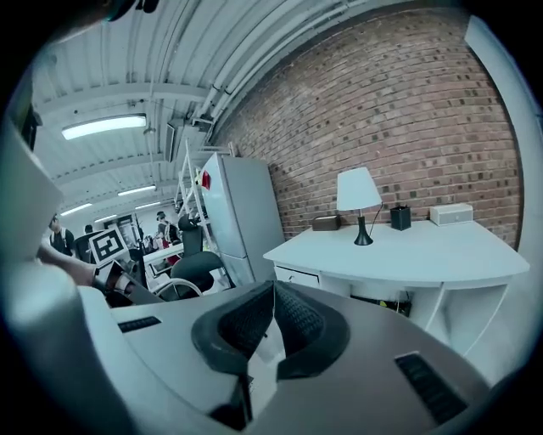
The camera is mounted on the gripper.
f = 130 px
Q: In terms of distance to the camera, which is greater: the point at [321, 231] or the point at [177, 158]?
A: the point at [177, 158]
Q: In terms of distance to the camera, which is greater: the point at [249, 227] or the point at [383, 255]?
A: the point at [249, 227]
Q: In terms of distance to the camera, which is greater: the point at [339, 149] or the point at [226, 111]?
A: the point at [226, 111]
